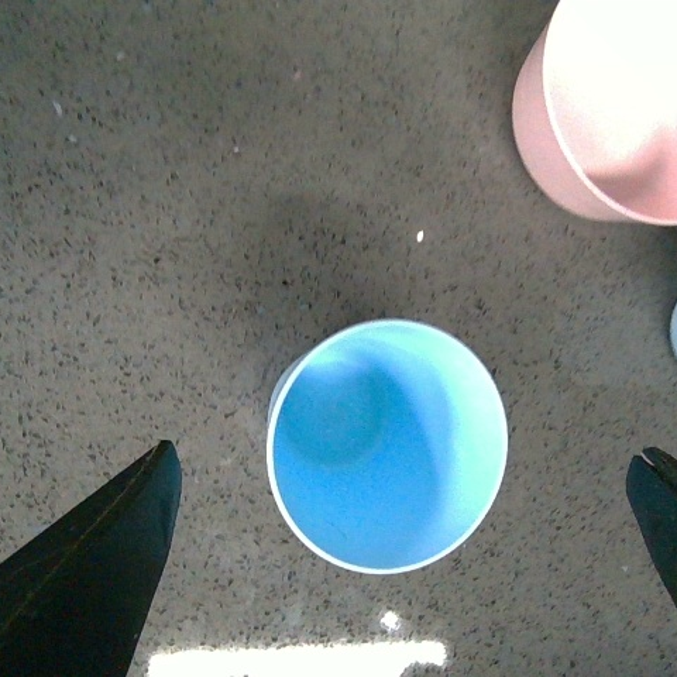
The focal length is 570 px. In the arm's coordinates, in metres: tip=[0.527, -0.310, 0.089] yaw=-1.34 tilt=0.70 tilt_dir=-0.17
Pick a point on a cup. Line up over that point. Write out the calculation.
Cup: at (642, 95)
Going straight down, the gripper lands at: (253, 431)
Error right in the picture ≈ 0.182 m
Error up in the picture ≈ 0.171 m
Picture right, in the arm's axes = (cos(yaw), sin(yaw)) = (cos(-1.34), sin(-1.34)) = (0.229, -0.973)
Picture up, in the arm's axes = (-sin(yaw), cos(yaw)) = (0.973, 0.229)
Move = error right * picture right + error up * picture up = 0.182 * (0.229, -0.973) + 0.171 * (0.973, 0.229) = (0.208, -0.138) m
New position = tip + move = (0.527, -0.310) + (0.208, -0.138) = (0.735, -0.448) m
Distance to move = sqrt(0.208^2 + (-0.138)^2) = 0.250 m
Lined up before the move (within 0.02 m)? 0.250 >= 0.02, so no
